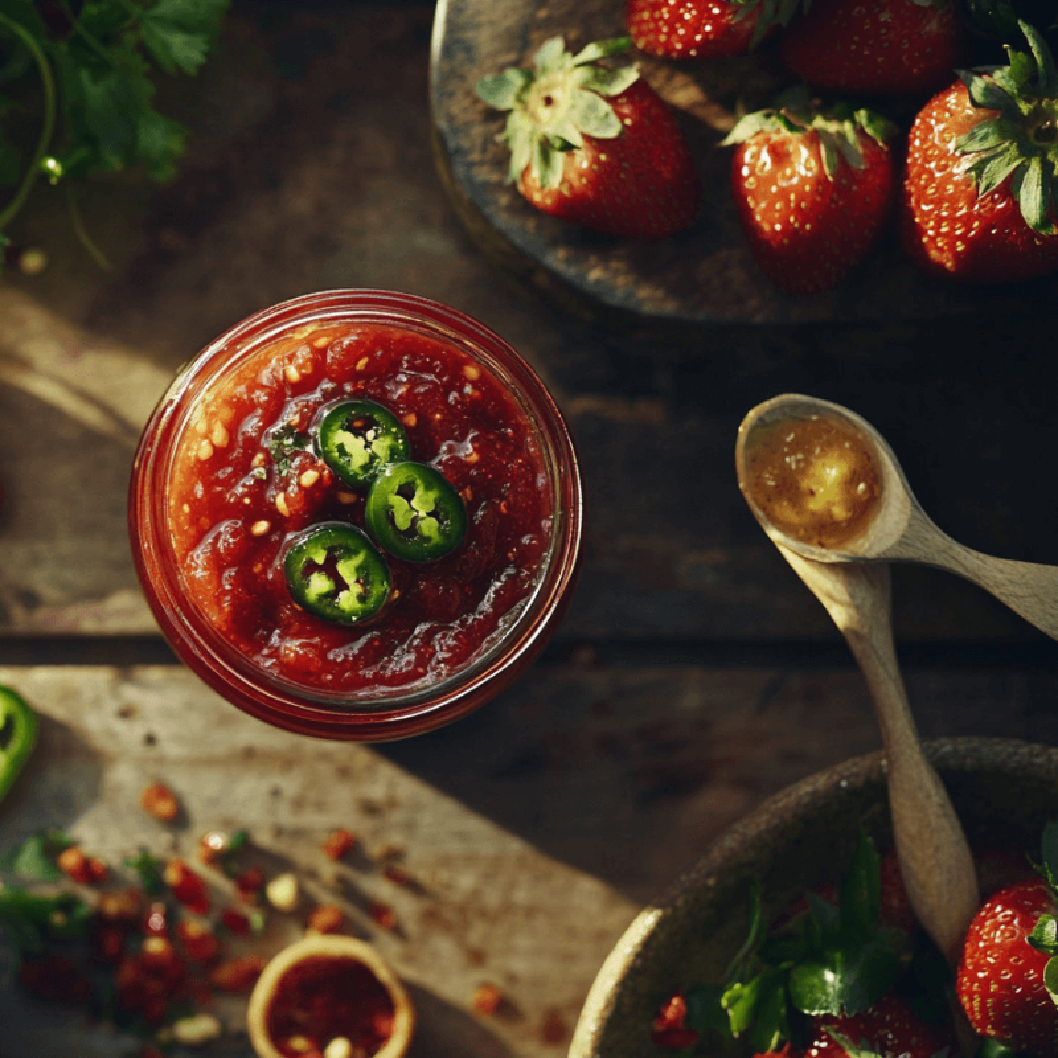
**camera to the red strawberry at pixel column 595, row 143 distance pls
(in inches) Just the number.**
9.6

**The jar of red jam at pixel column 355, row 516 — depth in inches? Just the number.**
8.9

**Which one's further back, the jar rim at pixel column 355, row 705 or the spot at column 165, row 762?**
spot at column 165, row 762

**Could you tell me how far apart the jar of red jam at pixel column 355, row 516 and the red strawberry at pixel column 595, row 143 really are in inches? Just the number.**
3.2

